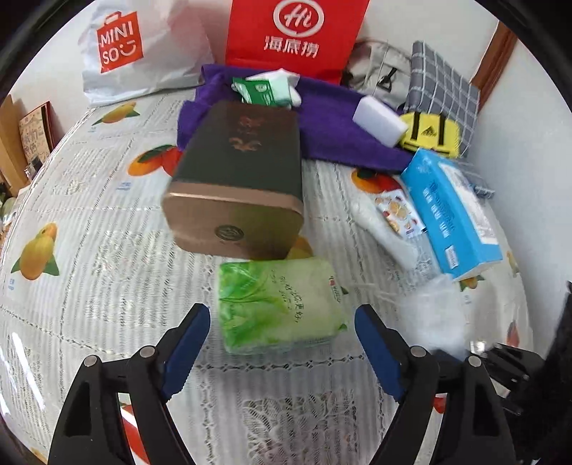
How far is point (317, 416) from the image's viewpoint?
0.114 m

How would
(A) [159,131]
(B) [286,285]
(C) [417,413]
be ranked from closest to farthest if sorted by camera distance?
(C) [417,413]
(B) [286,285]
(A) [159,131]

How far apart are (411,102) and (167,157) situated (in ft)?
1.379

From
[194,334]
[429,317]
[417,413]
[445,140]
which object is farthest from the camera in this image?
[445,140]

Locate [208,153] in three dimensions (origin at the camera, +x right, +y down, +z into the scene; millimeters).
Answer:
(-45, -57, 119)

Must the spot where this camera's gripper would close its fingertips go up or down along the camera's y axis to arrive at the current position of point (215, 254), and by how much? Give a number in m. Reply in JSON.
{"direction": "up", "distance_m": 0.030}

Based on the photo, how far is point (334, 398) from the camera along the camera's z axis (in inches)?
4.83

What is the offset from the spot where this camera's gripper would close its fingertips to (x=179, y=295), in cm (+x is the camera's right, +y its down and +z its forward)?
(-7.0, -0.3, 0.6)

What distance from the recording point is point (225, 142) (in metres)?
0.127

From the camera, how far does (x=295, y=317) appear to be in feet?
0.388

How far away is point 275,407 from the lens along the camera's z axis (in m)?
0.114

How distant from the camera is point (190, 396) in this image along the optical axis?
10.6 cm

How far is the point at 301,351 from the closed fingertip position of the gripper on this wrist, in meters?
0.037

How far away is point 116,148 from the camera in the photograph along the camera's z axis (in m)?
0.188

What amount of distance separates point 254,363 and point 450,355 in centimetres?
15.8

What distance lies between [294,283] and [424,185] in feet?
0.683

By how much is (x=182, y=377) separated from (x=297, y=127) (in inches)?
7.04

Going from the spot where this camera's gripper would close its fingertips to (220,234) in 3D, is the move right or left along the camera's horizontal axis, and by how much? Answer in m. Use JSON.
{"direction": "left", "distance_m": 0.038}

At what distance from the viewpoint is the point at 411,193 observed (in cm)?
24.2

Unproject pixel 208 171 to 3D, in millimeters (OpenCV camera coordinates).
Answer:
(-41, -43, 112)

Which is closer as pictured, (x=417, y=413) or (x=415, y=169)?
(x=417, y=413)

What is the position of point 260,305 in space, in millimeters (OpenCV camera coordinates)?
(-12, 31, 119)

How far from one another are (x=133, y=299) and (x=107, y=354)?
1.84 inches

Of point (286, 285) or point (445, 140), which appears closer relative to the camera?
point (286, 285)

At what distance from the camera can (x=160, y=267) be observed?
0.466 feet

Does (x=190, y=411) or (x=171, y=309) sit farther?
(x=171, y=309)

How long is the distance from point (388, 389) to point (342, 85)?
0.536 meters
